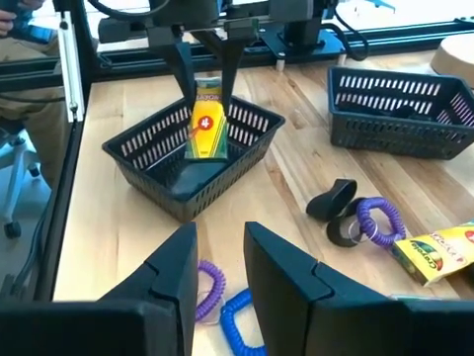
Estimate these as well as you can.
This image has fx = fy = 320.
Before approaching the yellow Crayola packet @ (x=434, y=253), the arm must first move 179mm to the right and 90mm down.
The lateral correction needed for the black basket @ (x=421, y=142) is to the right.
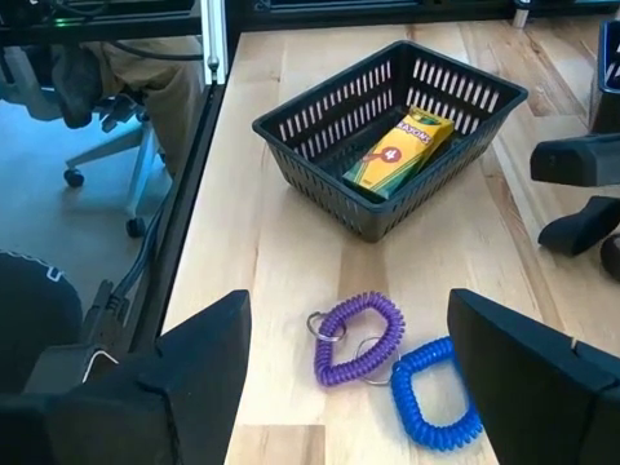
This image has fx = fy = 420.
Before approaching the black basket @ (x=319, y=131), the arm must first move 11mm to the left and 16mm up.
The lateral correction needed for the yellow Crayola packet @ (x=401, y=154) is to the right.
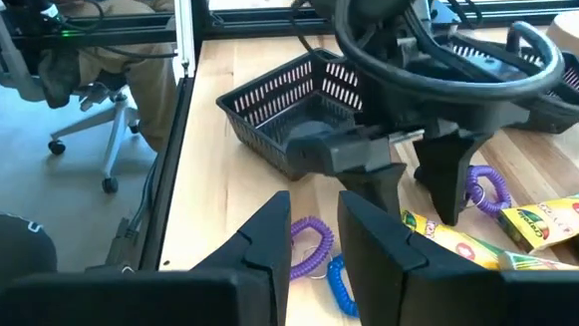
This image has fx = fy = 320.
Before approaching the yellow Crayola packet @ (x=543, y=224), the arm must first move 193mm to the right and 94mm down.
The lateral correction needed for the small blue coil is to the right.
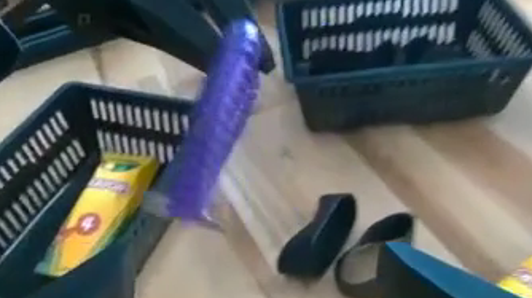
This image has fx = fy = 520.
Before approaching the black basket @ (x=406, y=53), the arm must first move 132mm to the right and 2mm up.
